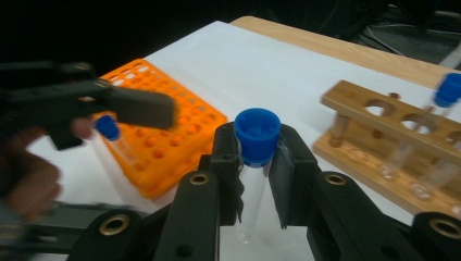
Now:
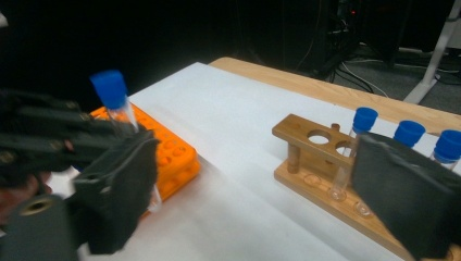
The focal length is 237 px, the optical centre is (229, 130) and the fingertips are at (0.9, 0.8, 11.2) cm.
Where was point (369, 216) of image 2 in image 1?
[427, 199]
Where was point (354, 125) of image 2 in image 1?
[438, 95]
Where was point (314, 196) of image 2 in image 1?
[360, 173]
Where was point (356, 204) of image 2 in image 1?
[410, 185]
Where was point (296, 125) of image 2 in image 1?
[350, 93]
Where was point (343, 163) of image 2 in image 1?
[414, 141]
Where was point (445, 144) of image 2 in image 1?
out of view
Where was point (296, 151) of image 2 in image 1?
[344, 123]
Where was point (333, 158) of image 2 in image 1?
[399, 133]
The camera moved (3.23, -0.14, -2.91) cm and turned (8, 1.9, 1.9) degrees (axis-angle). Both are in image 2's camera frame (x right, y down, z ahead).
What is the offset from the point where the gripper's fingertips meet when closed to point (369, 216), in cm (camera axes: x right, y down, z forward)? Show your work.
Match in image 1: (427, 199)
Lens distortion: small
With the camera's turn undone = (427, 199) rotated by (-8, -1.9, -1.9) degrees = (426, 227)
Disparity in x = 426 - 369 = 57 px
Pixels from centre = 426 - 229 = 197 px
Depth = (focal length * move right - pixels from centre * move ahead) / disparity = (237 * 3.23 - 197 * (-2.91)) / 57 = (765.51 - (-573.27)) / 57 = 1338.78 / 57 = 23.5 cm
Right of the camera = (x - centre x) * depth / focal length = (369 - 229) * 23.5 / 237 = 13.9 cm
Down from the camera = (y - centre y) * depth / focal length = (216 - 130) * 23.5 / 237 = 8.5 cm
Offset = (right, down, depth) - fingertips = (13.9, 8.5, 23.5) - (0.9, 0.8, 11.2) = (13.0, 7.7, 12.3) cm
Would closing now pinch that exact spot? no
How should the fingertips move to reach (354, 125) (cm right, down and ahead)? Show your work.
Match in image 1: (438, 95)
Lens distortion: small
With the camera's turn undone = (438, 95) rotated by (-8, -1.9, -1.9) degrees = (421, 122)
Disparity in x = 421 - 354 = 67 px
Pixels from centre = 421 - 229 = 192 px
Depth = (focal length * move right - pixels from centre * move ahead) / disparity = (237 * 3.23 - 192 * (-2.91)) / 67 = (765.51 - (-558.72)) / 67 = 1324.23 / 67 = 19.8 cm
Right of the camera = (x - centre x) * depth / focal length = (354 - 229) * 19.8 / 237 = 10.4 cm
Down from the camera = (y - centre y) * depth / focal length = (125 - 130) * 19.8 / 237 = -0.4 cm
Offset = (right, down, depth) - fingertips = (10.4, -0.4, 19.8) - (0.9, 0.8, 11.2) = (9.5, -1.2, 8.6) cm
Would closing now pinch that exact spot? no
